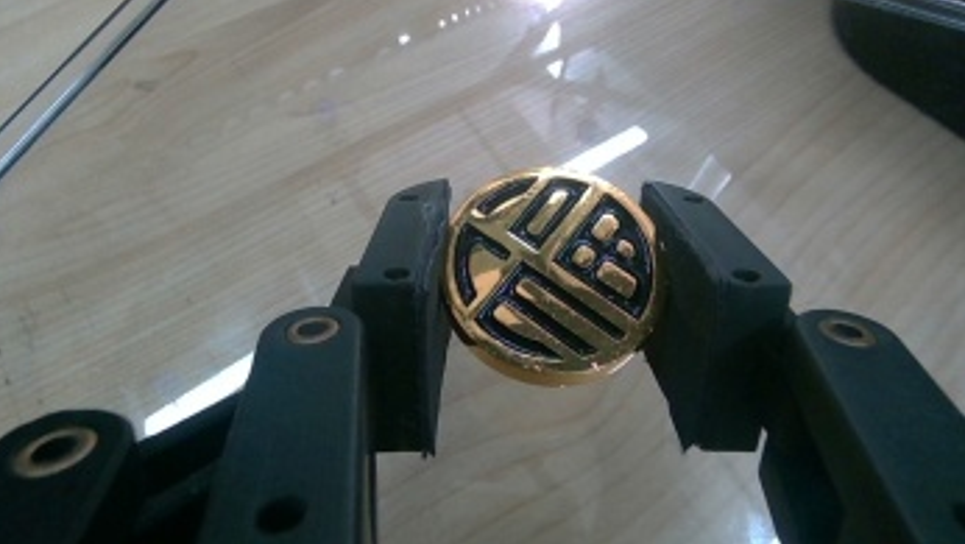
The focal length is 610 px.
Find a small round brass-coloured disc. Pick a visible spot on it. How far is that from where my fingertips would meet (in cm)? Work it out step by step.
Where the fingertips would meet: pixel (539, 252), depth ≈ 11.4 cm
Small round brass-coloured disc: pixel (550, 288), depth ≈ 9.3 cm
Forward = object depth - fingertip depth = 9.3 - 11.4 = -2.1 cm
Right of the fingertips ≈ 0.0 cm
Down from the fingertips ≈ 0.4 cm
Total distance = √(forward² + right² + down²) = √((-2.1)² + 0.0² + 0.4²) = 2.1 cm
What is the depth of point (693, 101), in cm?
20.3
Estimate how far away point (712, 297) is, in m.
0.077
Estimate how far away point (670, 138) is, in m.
0.196
